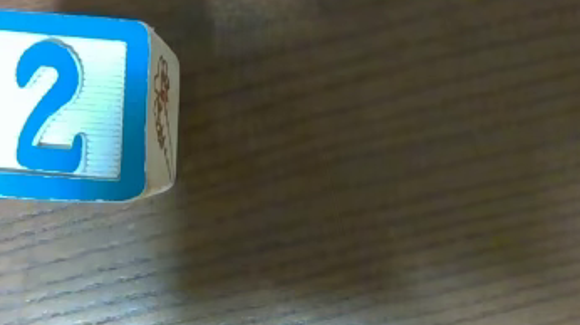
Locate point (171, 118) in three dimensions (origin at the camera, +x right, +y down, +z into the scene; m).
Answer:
(-0.023, -0.009, 0.111)

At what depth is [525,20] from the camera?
0.407ft

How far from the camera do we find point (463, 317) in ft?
0.40

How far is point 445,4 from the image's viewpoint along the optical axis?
0.12m

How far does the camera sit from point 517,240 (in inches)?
4.85

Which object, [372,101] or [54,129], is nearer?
[54,129]

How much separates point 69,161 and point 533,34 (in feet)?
0.33

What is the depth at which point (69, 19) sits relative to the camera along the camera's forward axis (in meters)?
0.09

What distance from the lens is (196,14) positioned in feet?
0.40

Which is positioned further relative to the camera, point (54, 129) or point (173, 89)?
point (173, 89)

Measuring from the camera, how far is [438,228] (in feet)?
0.40

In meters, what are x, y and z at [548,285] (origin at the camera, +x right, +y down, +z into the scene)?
(0.061, 0.029, 0.123)

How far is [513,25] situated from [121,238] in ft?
0.33

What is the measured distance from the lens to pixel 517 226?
123 mm

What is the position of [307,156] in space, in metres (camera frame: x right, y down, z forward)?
(0.004, -0.001, 0.122)

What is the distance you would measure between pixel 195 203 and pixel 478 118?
0.219ft

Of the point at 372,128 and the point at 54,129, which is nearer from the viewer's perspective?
the point at 54,129

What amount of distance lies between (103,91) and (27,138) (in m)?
0.01

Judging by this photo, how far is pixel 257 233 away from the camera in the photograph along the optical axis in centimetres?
12.1

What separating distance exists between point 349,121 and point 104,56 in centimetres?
5.4
